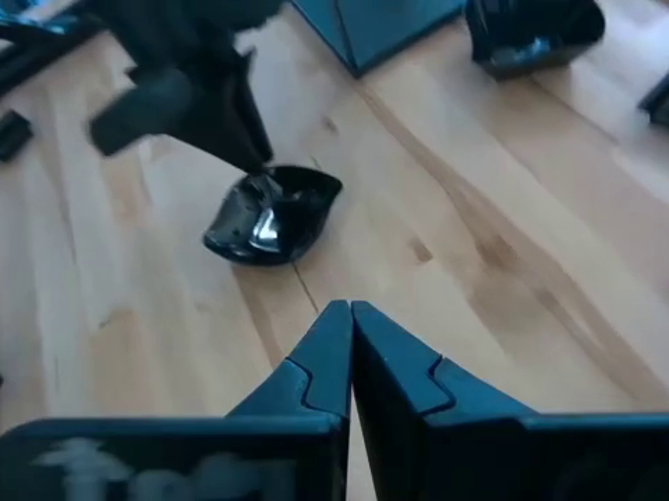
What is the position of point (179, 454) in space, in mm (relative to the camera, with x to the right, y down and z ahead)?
(-11, 15, 33)

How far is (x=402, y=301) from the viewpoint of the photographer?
0.30 meters

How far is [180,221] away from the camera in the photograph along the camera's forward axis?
388mm

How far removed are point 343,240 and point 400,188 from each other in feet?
0.19

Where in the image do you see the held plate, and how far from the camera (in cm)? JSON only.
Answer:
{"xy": [273, 216], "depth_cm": 31.1}

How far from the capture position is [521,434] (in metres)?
0.04

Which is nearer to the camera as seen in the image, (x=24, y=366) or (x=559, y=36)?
(x=559, y=36)

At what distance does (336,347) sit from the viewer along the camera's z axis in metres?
0.08

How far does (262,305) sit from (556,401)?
194mm

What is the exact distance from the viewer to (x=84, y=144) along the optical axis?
0.48 m

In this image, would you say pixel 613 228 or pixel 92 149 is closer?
pixel 613 228

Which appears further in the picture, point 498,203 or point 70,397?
point 70,397

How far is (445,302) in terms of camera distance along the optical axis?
291 mm

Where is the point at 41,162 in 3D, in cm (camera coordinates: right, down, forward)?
(-32.9, -9.9, 49.2)

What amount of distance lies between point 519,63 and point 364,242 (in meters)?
0.17

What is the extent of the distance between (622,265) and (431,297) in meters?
0.11

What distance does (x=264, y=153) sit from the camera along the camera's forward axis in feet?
1.07

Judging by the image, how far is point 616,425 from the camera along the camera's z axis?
0.04 m
